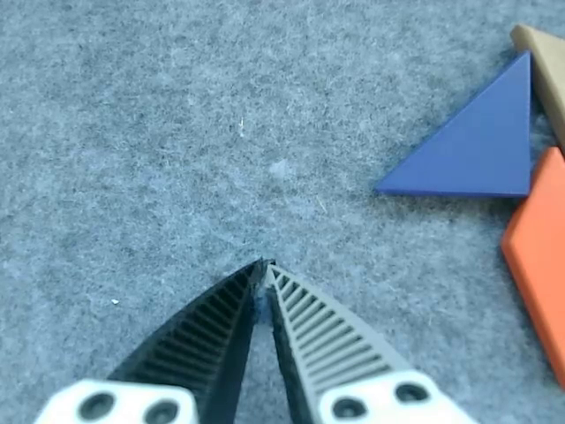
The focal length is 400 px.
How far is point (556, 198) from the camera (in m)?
0.121
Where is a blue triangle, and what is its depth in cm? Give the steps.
Location: (478, 155)
Endpoints: (451, 119), (520, 196)
Span in pixels = sqrt((520 - 451)**2 + (196 - 119)**2) = 103 px
Physical span ~ 3.2 cm
Depth = focal length * physical span / span in pixels = 400 * 3.2 / 103 = 12.4 cm
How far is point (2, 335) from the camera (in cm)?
15.5
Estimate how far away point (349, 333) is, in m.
0.096
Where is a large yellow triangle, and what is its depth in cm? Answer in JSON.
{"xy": [546, 46], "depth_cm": 12.6}
